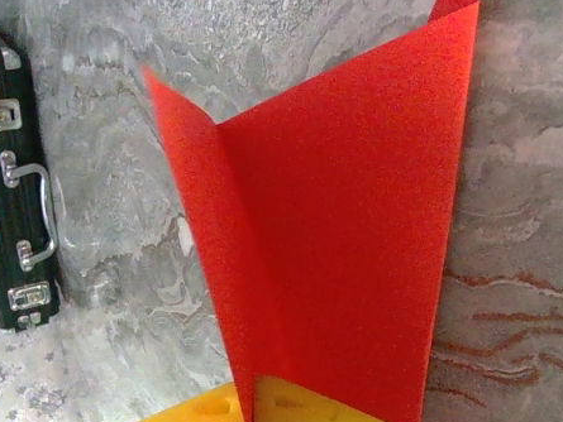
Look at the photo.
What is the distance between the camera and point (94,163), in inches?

12.8 inches, roughly.

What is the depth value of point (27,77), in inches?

Roughly 16.5 inches from the viewpoint.

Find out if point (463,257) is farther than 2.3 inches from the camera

Yep

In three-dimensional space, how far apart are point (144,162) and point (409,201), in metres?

Roughly 0.172 metres.

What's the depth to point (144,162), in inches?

Approximately 9.8 inches.

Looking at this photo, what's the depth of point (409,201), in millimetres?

It's roughly 110 millimetres from the lens.

